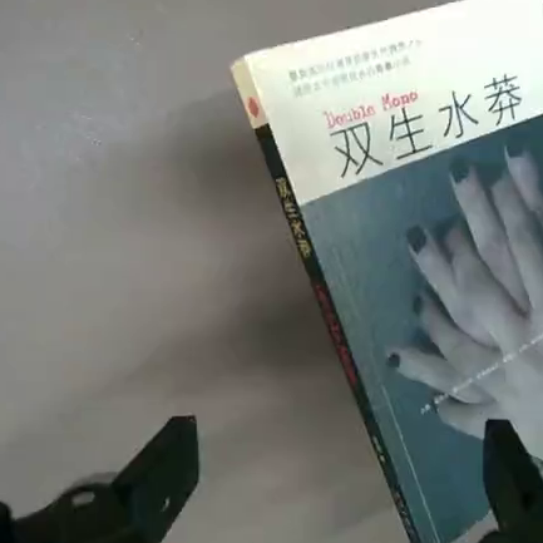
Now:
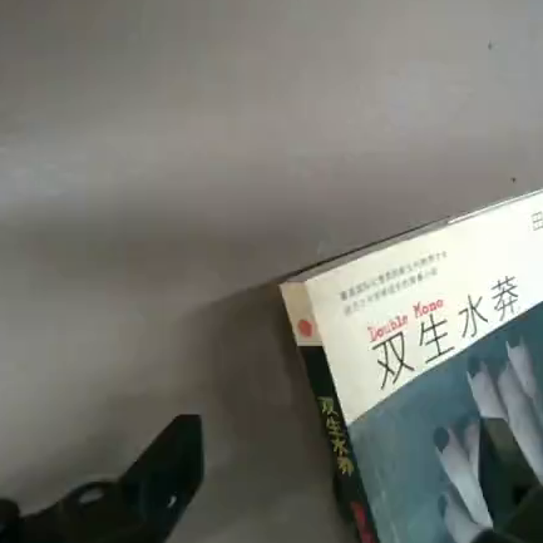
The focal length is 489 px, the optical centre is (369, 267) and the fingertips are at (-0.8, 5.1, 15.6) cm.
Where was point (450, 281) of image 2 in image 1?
[428, 74]
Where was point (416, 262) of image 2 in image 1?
[384, 49]
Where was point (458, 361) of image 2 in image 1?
[438, 162]
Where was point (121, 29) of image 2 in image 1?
out of view
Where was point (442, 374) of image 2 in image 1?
[418, 173]
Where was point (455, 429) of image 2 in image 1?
[434, 232]
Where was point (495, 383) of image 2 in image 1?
[489, 191]
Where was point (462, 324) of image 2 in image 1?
[443, 122]
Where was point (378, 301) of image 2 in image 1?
[336, 87]
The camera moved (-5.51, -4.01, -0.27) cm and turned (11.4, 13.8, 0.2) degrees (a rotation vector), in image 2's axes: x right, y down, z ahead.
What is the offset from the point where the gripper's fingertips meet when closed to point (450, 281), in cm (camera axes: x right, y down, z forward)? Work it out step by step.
Match in image 1: (428, 74)
Lens distortion: small
With the camera's turn undone = (428, 74) rotated by (-11.4, -13.8, -0.2) degrees = (309, 180)
Disparity in x = 309 − 450 = -141 px
Pixels from centre = 309 − 369 = -60 px
Depth = (focal length × move right − pixels from centre × move ahead) ÷ disparity = (489 × (-5.51) − (-60) × (-0.27)) ÷ (-141) = (-2694.39 − 16.2) ÷ (-141) = -2710.59 ÷ (-141) = 19.2 cm
Right of the camera = (x − centre x) × depth ÷ focal length = (450 − 369) × 19.2 ÷ 489 = 3.2 cm
Down from the camera = (y − centre y) × depth ÷ focal length = (281 − 267) × 19.2 ÷ 489 = 0.5 cm
Offset = (right, down, depth) − fingertips = (3.2, 0.5, 19.2) − (-0.8, 5.1, 15.6) = (4.0, -4.6, 3.6) cm
Between the fingers? no
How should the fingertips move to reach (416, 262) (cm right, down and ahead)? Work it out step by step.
Match in image 1: (384, 49)
Lens distortion: small
With the camera's turn undone = (384, 49) rotated by (-11.4, -13.8, -0.2) degrees = (267, 155)
Disparity in x = 267 − 416 = -149 px
Pixels from centre = 267 − 369 = -102 px
Depth = (focal length × move right − pixels from centre × move ahead) ÷ disparity = (489 × (-5.51) − (-102) × (-0.27)) ÷ (-149) = (-2694.39 − 27.54) ÷ (-149) = -2721.93 ÷ (-149) = 18.3 cm
Right of the camera = (x − centre x) × depth ÷ focal length = (416 − 369) × 18.3 ÷ 489 = 1.8 cm
Down from the camera = (y − centre y) × depth ÷ focal length = (262 − 267) × 18.3 ÷ 489 = -0.2 cm
Offset = (right, down, depth) − fingertips = (1.8, -0.2, 18.3) − (-0.8, 5.1, 15.6) = (2.6, -5.3, 2.7) cm
Between the fingers? no
